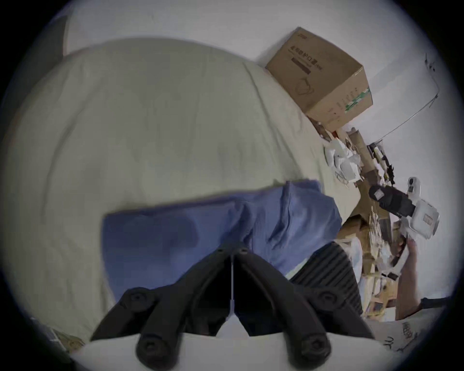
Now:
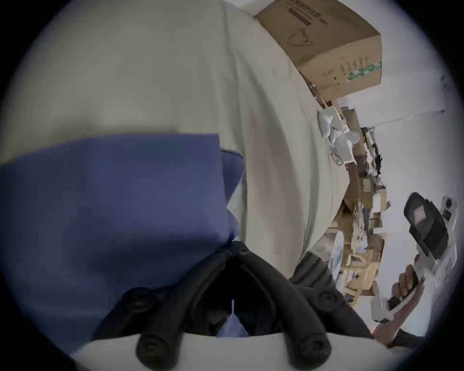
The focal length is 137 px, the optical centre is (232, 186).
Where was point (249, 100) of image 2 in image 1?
[286, 159]
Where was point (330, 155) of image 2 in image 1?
[337, 179]
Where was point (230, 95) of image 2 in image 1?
[279, 159]
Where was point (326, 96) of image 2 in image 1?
[331, 127]
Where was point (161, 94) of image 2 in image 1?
[260, 162]
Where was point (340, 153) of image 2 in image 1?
[345, 175]
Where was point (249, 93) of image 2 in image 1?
[285, 155]
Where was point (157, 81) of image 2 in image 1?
[257, 156]
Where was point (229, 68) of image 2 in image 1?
[275, 142]
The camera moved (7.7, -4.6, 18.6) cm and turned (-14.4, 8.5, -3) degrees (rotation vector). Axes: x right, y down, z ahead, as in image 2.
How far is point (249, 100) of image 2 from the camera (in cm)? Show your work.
In image 1: (286, 159)
Lens distortion: too large to triangulate
Estimated depth ≈ 14.1 cm
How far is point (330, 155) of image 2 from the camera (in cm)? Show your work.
In image 1: (337, 179)
Lens distortion: too large to triangulate
Estimated depth ≈ 38.5 cm
